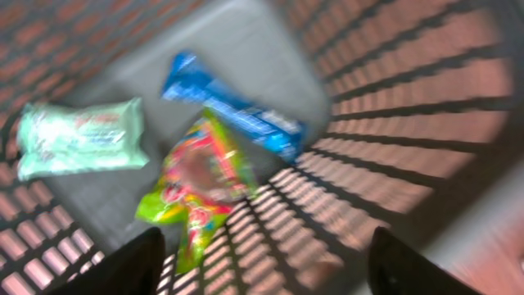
**Are both of these false from the camera's view: 'the blue packet at column 193, row 86 is left of the gripper' and 'the gripper is right of the blue packet at column 193, row 86'?**
No

**Is the teal packet at column 74, row 140's pixel column index in the image higher than the blue packet at column 193, row 86's?**
No

**Reading the image from its top edge downward, does the teal packet at column 74, row 140 come before the blue packet at column 193, row 86?**
No

